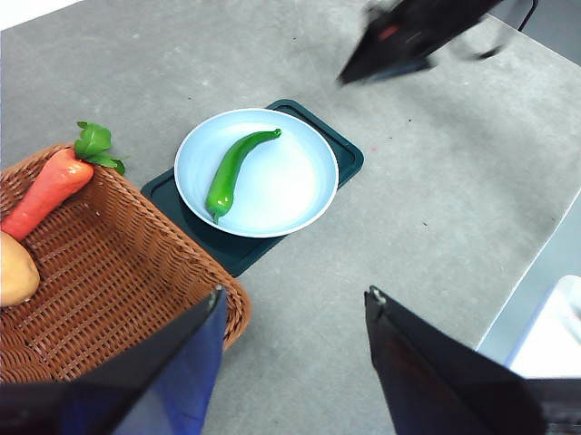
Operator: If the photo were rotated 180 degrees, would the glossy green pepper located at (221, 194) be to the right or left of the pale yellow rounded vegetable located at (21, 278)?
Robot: left
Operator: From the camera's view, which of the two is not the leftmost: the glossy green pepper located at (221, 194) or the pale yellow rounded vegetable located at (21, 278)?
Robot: the glossy green pepper
